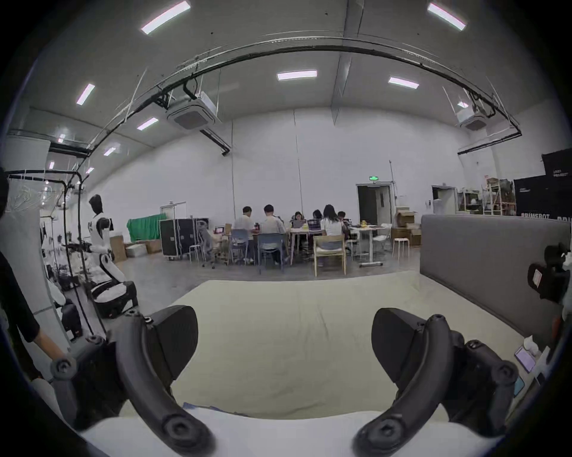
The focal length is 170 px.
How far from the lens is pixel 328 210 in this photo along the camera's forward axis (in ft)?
9.87

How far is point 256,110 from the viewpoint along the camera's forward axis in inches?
222.52

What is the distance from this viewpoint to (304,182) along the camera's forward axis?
5.97 m

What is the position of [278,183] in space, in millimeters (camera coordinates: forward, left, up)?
(6069, 284, 1672)

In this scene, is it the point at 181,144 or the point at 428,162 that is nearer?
the point at 428,162

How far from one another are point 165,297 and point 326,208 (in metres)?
3.14

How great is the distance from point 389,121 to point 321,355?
8172mm

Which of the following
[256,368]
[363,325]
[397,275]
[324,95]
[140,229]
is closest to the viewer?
[256,368]

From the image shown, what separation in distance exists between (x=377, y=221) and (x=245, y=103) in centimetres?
712.9

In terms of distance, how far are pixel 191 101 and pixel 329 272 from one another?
415.6cm

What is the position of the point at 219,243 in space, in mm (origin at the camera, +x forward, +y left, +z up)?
(3869, 1597, -338)

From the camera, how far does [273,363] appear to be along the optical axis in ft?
1.72

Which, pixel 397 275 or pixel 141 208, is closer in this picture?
pixel 397 275

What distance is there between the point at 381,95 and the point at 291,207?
18.879ft

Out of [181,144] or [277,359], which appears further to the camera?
[181,144]

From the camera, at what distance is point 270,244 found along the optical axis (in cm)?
318.9

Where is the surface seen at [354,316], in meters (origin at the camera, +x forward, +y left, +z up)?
(0.789, -0.367, -0.471)

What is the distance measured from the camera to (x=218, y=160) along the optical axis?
6.24m

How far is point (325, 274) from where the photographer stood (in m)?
2.95

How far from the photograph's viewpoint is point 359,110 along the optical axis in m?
5.48

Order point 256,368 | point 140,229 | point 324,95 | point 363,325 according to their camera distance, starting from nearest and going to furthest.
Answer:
point 256,368
point 363,325
point 324,95
point 140,229

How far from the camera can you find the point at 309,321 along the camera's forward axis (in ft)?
2.64

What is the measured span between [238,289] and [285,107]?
6899 millimetres
